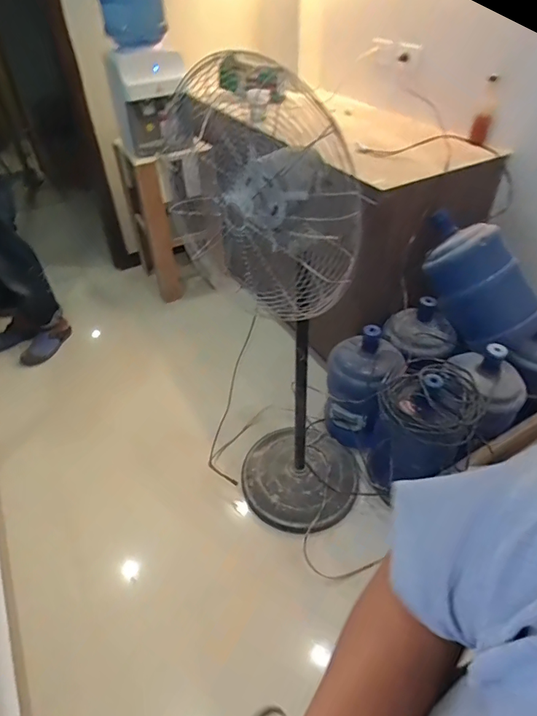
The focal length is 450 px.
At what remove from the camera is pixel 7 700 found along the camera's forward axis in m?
1.083

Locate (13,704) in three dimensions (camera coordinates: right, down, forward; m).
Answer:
(-0.617, 0.837, 1.081)

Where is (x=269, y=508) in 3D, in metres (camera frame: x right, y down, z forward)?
(0.003, 0.493, 1.478)

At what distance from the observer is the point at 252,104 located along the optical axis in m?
1.962

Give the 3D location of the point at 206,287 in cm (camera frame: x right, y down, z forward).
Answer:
(-30.9, -35.1, 220.9)

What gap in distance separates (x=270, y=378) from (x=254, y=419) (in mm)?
182

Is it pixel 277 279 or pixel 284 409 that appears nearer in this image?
pixel 277 279

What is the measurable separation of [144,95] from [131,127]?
5.68 inches

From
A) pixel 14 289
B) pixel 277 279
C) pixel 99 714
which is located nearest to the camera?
pixel 277 279

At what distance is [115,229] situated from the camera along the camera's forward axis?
253.5 cm

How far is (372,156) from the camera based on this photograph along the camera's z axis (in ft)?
4.962

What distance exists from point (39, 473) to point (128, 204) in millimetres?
1482

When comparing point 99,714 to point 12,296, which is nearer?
point 99,714

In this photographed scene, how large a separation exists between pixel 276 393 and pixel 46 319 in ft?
3.841

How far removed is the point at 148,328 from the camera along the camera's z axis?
2.329m

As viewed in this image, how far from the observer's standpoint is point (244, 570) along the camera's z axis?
1262mm

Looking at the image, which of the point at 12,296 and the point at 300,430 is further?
the point at 12,296

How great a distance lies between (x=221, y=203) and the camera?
3.119 feet

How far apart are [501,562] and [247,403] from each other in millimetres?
1460

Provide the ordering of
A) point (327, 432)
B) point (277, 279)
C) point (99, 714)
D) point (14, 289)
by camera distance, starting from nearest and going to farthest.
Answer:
point (277, 279) → point (99, 714) → point (327, 432) → point (14, 289)

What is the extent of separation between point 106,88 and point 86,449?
5.358ft

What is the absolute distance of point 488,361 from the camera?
1.388 m

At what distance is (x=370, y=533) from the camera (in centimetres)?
140.0
